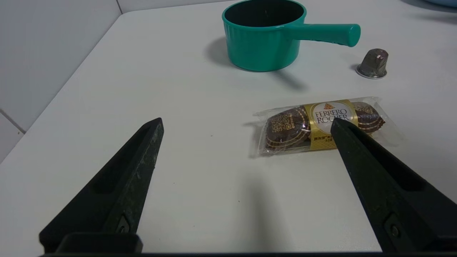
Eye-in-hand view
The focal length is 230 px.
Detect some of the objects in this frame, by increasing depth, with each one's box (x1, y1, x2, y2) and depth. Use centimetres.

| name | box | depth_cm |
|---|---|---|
| ferrero rocher chocolate pack | [255, 97, 397, 154] | 20.4 |
| green saucepan | [222, 0, 361, 71] | 27.7 |

